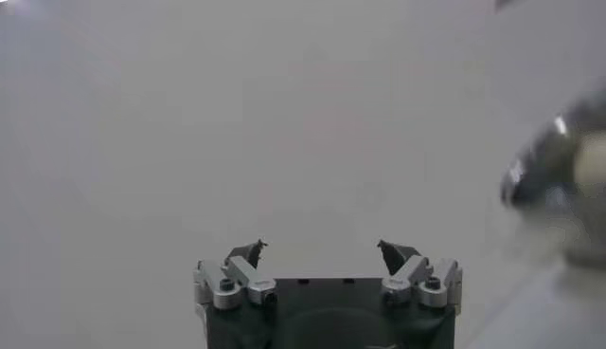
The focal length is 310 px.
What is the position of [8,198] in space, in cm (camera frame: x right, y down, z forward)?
(-69.0, 5.3, 72.1)

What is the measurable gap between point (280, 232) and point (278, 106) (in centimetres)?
26.4

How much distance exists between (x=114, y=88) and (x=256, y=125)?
1.096ft

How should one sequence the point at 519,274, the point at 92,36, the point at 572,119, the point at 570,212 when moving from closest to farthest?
the point at 570,212 < the point at 572,119 < the point at 519,274 < the point at 92,36

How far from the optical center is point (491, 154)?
634 millimetres

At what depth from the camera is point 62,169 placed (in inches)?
27.66

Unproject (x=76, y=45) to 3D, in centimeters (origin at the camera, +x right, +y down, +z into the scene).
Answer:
(-52.2, -29.6, 70.4)

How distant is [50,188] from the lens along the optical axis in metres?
0.71

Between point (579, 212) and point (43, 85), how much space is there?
97.5cm

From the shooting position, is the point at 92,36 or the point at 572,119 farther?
the point at 92,36

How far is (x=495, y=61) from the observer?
25.25 inches

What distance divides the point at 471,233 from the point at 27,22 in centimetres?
108.7

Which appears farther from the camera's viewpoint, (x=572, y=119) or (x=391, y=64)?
(x=391, y=64)

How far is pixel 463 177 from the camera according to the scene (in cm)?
63.3

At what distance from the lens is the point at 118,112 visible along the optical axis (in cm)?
69.0

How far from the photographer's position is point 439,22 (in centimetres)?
65.7

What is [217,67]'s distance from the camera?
0.67 metres

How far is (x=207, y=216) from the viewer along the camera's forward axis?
0.66 metres

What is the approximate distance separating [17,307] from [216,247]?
500mm

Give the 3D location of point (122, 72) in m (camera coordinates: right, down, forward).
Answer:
(-0.399, -0.226, 0.678)

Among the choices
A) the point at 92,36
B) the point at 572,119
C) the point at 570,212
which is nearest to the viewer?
the point at 570,212

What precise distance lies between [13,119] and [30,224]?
0.25 meters
